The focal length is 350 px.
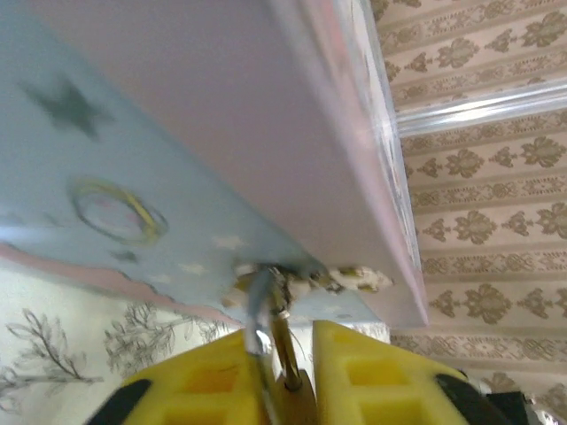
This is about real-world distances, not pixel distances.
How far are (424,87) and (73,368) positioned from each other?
29.70 inches

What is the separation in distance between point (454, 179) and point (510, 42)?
0.829 feet

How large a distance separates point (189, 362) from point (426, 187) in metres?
0.717

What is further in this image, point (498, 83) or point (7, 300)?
point (498, 83)

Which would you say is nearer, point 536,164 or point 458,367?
point 458,367

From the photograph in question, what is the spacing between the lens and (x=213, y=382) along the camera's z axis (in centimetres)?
7.2

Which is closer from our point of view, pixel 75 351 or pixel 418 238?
pixel 75 351

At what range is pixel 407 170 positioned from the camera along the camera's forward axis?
74.5 cm

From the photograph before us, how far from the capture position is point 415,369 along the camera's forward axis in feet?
0.213

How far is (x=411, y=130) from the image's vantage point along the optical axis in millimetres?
765

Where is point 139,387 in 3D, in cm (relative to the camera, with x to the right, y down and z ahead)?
(-2.6, 3.1, 6.2)

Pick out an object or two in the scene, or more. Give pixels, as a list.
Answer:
- key (258, 312)

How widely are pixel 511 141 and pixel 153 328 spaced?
76.9 cm

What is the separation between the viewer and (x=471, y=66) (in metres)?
0.636

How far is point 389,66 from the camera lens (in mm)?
656

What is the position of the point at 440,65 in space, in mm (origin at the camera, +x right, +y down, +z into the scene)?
(289, -277, 641)

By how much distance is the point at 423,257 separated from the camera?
657 mm

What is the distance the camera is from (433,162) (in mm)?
728
